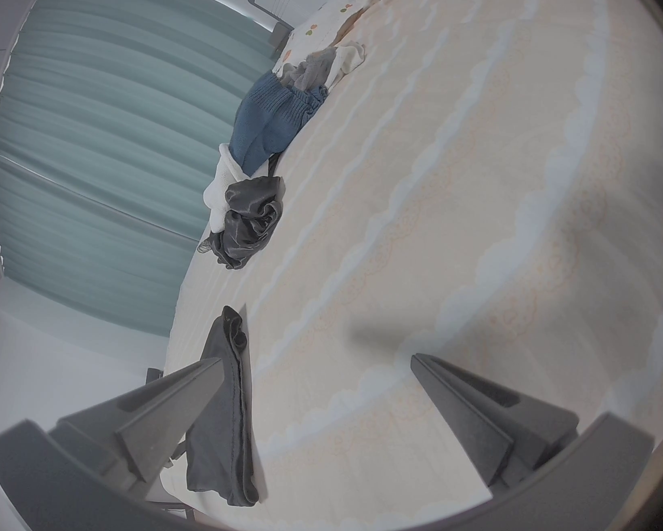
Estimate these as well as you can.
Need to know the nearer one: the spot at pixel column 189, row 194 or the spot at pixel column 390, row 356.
the spot at pixel column 390, row 356
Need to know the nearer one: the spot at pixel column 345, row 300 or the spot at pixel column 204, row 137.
the spot at pixel column 345, row 300
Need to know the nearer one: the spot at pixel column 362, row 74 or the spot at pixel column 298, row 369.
the spot at pixel column 298, row 369
